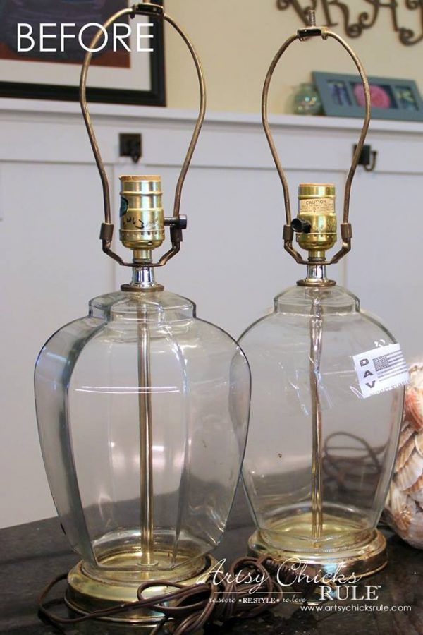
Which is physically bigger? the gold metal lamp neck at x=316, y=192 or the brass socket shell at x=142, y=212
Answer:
The gold metal lamp neck
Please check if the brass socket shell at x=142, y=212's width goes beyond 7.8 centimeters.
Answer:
No
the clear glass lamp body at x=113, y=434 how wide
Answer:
17.7 centimeters
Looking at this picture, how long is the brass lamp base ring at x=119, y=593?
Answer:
13.1 centimeters
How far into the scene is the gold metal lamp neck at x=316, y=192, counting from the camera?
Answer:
123.8 centimeters
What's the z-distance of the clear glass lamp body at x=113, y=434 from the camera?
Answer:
113.7 centimeters
